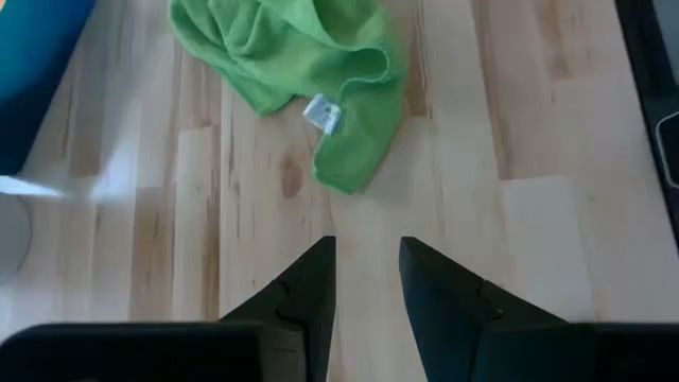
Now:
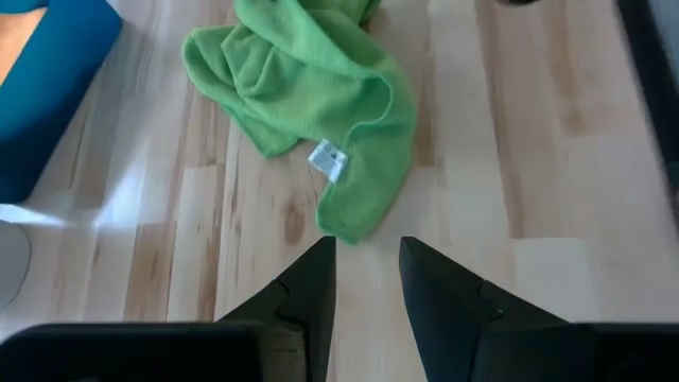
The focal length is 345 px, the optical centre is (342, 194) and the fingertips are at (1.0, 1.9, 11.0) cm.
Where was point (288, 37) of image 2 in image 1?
out of view
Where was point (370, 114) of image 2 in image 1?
[362, 68]
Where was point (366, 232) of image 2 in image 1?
[361, 184]
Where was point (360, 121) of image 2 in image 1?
[352, 77]
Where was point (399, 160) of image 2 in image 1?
[391, 114]
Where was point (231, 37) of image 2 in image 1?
out of view
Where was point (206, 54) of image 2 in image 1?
[193, 14]
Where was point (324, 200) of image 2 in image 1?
[319, 152]
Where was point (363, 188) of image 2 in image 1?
[357, 140]
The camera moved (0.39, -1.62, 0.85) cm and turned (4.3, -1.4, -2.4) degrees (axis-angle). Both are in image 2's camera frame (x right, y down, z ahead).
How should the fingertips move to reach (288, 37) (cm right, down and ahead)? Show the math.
In image 1: out of view, so can't triangulate
Depth by eye ≈ 27.4 cm
Right of the camera = (x − centre x) × depth / focal length = (288 − 342) × 27.4 / 345 = -4.3 cm
Down from the camera = (y − centre y) × depth / focal length = (37 − 194) × 27.4 / 345 = -12.5 cm
From the fingertips = (right, down, depth) − fingertips = (-4.3, -12.5, 27.4) − (1.0, 1.9, 11.0) = (-5.3, -14.4, 16.4) cm
Between the fingers? no
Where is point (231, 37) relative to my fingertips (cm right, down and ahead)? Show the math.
In image 1: out of view, so can't triangulate
Depth by eye ≈ 29.8 cm
Right of the camera = (x − centre x) × depth / focal length = (231 − 342) × 29.8 / 345 = -9.6 cm
Down from the camera = (y − centre y) × depth / focal length = (37 − 194) × 29.8 / 345 = -13.6 cm
From the fingertips = (right, down, depth) − fingertips = (-9.6, -13.6, 29.8) − (1.0, 1.9, 11.0) = (-10.6, -15.5, 18.8) cm
Between the fingers? no
